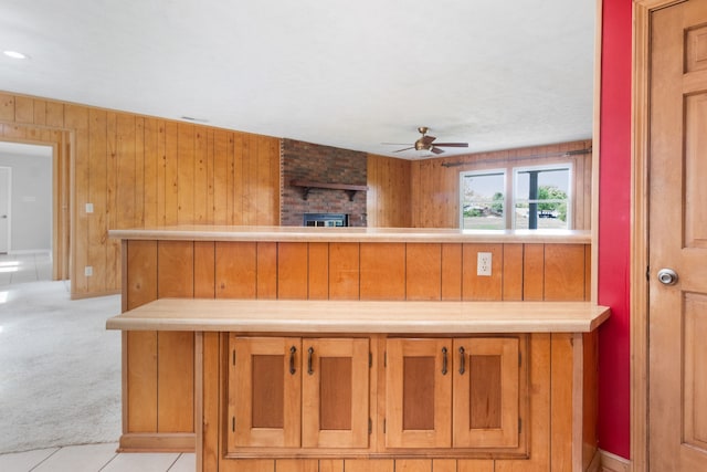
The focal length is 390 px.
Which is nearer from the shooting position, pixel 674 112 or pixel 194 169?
pixel 674 112

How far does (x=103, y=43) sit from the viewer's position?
10.2ft

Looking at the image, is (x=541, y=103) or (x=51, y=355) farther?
(x=541, y=103)

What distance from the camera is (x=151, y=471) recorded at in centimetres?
165

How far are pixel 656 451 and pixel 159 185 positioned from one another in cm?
579

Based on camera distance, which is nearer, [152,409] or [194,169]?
[152,409]

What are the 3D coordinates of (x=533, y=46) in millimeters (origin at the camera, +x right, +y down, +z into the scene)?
(1451, -1527, 3125)

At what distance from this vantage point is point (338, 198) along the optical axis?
7.68 m

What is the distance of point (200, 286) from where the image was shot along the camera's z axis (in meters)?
1.80

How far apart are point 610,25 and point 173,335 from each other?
2.36 m

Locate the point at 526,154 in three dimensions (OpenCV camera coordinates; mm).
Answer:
(3313, -1567, 7410)

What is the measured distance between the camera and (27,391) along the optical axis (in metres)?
2.39

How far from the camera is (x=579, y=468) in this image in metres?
1.50

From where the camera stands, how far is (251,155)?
6.50 m

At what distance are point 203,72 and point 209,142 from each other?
7.88 feet

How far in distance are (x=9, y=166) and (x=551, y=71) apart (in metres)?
11.0

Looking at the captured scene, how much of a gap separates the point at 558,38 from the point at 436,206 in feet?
19.6

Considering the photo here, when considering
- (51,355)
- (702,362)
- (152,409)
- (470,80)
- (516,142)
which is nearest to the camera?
(702,362)

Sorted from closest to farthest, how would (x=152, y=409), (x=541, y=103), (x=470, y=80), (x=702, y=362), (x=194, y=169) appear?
(x=702, y=362) < (x=152, y=409) < (x=470, y=80) < (x=541, y=103) < (x=194, y=169)

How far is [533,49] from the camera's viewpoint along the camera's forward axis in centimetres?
317

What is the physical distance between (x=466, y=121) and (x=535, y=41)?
8.16 feet

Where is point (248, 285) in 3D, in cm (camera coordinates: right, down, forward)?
(-49, 23, 180)

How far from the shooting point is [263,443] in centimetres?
151
